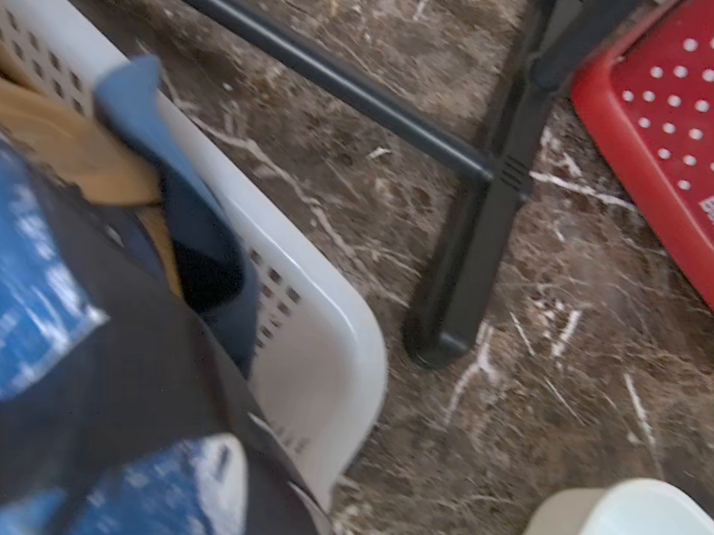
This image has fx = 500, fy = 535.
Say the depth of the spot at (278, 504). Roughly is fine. Looks like 5in.
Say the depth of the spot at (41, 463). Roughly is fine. Looks like 4in.
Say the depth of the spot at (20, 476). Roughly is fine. Looks like 4in.
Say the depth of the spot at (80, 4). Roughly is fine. Looks like 12in.
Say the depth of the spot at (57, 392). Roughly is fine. Looks like 4in.
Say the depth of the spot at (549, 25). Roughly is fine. Looks like 14in.
